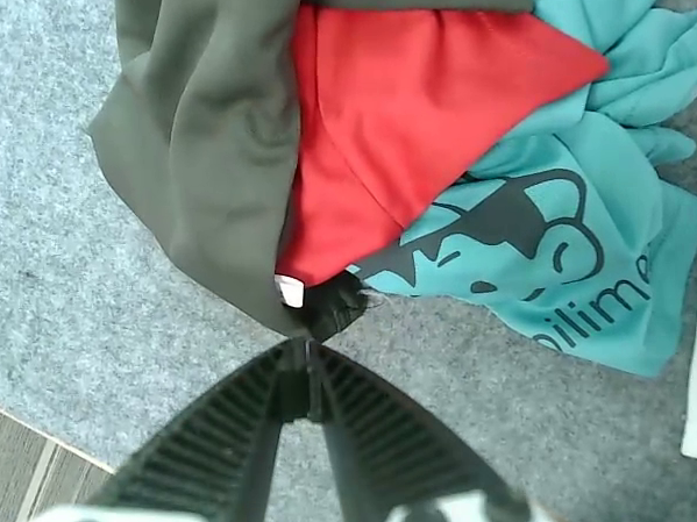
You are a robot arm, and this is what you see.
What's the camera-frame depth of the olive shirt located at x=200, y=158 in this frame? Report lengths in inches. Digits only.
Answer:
7.2
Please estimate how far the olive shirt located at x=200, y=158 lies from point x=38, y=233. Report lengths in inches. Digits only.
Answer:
5.5
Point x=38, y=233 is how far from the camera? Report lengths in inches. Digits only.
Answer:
10.6
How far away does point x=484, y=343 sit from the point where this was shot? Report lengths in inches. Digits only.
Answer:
9.6
